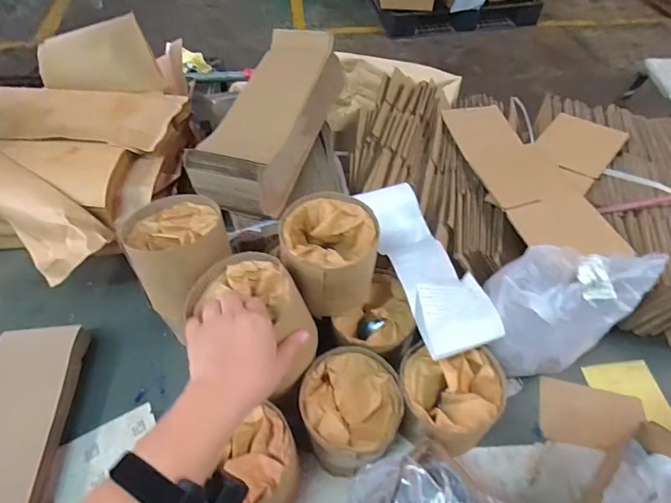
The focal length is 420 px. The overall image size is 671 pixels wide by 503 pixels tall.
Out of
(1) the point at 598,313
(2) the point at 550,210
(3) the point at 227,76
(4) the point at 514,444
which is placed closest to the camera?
(1) the point at 598,313

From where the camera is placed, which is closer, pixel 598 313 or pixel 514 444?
pixel 598 313

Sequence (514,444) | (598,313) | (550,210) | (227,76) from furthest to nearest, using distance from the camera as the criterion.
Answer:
1. (227,76)
2. (550,210)
3. (514,444)
4. (598,313)

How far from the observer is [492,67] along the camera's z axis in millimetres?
2339

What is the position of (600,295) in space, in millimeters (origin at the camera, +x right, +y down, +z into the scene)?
(292, 48, 459)

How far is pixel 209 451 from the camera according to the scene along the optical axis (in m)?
0.321

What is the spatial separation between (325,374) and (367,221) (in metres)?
0.192

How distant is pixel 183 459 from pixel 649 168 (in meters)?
0.763

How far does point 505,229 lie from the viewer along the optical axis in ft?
2.003

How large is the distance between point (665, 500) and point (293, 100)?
0.696 metres

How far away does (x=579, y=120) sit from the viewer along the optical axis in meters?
0.719

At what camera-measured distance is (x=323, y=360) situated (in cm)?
50.8

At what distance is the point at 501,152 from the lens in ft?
2.288

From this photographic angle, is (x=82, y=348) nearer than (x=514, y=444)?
No

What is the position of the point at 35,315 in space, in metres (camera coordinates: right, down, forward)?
(-0.475, 0.101, 0.660)

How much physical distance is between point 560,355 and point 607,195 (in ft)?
0.886

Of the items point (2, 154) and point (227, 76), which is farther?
point (227, 76)

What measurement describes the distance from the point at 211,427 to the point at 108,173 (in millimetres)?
474

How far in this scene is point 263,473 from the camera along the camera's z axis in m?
0.438

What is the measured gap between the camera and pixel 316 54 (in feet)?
2.404

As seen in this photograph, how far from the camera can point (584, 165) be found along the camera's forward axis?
658mm

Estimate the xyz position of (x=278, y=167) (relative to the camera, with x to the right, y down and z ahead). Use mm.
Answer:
(-83, -122, 602)

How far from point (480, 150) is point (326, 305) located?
0.391m
